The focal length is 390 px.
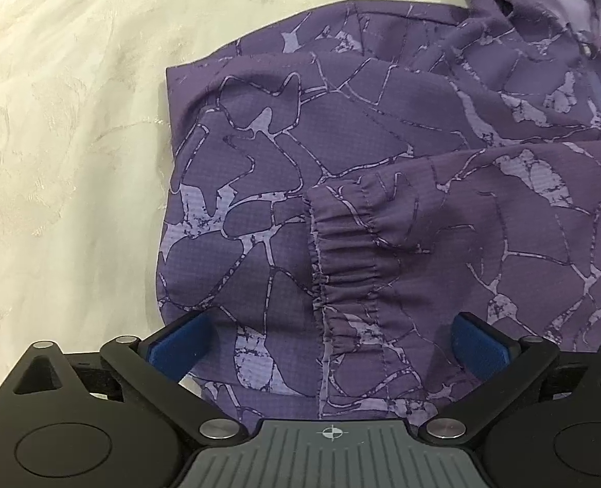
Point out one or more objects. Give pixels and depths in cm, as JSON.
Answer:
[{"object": "cream bedspread", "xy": [54, 115], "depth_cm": 18.6}, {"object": "purple patterned hooded jacket", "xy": [465, 173], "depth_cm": 13.7}]

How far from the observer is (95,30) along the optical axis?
0.694ft

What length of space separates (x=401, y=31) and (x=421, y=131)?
7.3 centimetres

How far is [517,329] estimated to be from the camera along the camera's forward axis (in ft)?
0.410

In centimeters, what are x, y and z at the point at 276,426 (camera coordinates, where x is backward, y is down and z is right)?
(-6.4, 3.3, -0.5)

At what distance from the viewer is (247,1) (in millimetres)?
215

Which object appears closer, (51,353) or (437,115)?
(51,353)

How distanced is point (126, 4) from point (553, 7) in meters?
0.319

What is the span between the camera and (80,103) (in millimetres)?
187

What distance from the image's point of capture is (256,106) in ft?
0.517

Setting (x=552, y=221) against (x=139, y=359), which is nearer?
(x=139, y=359)

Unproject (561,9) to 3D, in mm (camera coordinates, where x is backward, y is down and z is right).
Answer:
(-199, -178, 193)

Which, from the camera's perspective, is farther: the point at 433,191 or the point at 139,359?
the point at 433,191

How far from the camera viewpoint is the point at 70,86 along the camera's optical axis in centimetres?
19.3

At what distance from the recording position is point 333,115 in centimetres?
15.4

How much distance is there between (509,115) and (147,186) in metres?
0.178

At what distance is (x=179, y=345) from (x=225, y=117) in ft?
0.317

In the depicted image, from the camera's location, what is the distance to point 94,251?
15.9cm
